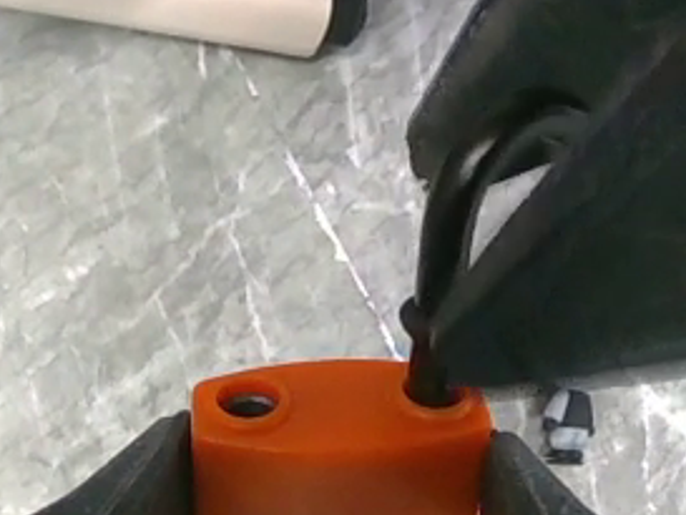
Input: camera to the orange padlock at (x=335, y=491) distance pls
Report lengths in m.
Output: 0.131 meters.
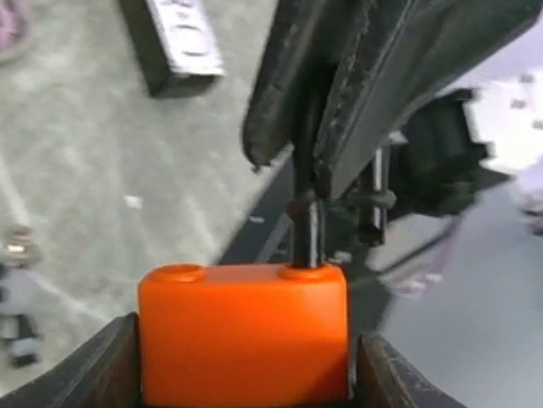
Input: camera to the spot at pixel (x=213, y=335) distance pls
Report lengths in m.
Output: 0.132 meters.
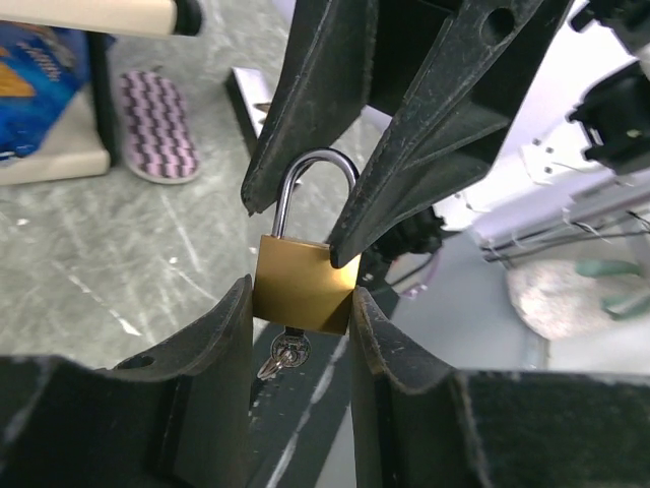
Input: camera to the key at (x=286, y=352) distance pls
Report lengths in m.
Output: 0.158 meters.
